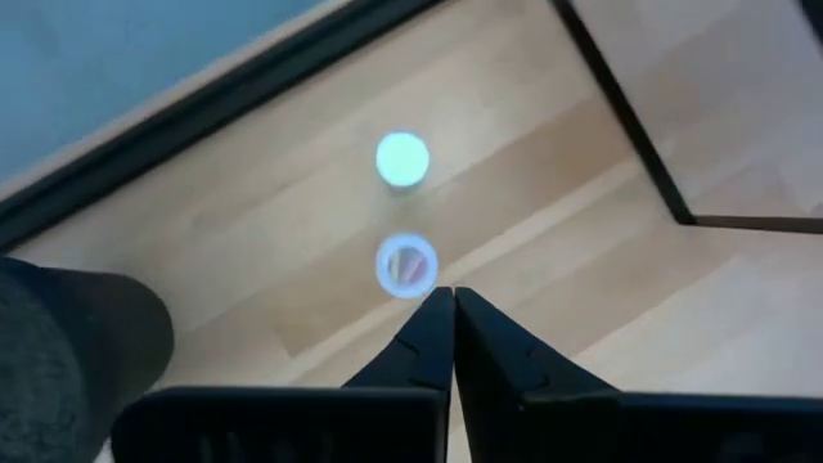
viewer distance to the pink-centred bottle at (x=408, y=265) - 8.3 in
the green-capped bottle at (x=401, y=158) real width - 1.0 in
the pink-centred bottle at (x=408, y=265) - width - 1.3 in
line length the green-capped bottle at (x=401, y=158) to the pink-centred bottle at (x=408, y=265) - 2.1 in
